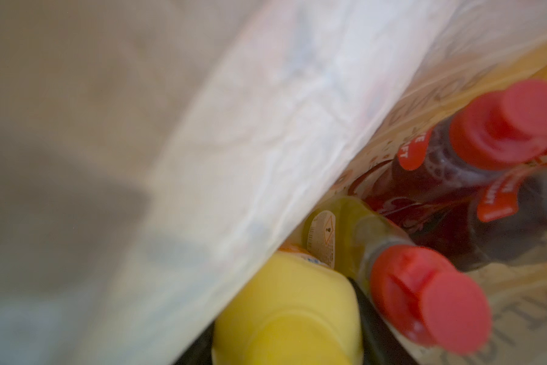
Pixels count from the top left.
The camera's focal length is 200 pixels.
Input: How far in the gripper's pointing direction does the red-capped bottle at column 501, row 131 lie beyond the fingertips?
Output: 2.0 centimetres.
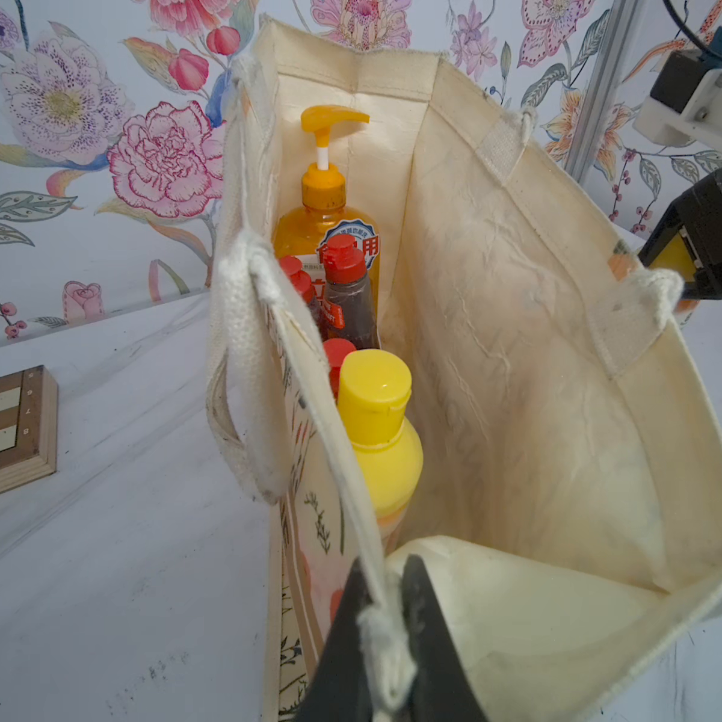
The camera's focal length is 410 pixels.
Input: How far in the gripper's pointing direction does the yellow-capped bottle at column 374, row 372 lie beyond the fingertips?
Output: 6.8 centimetres.
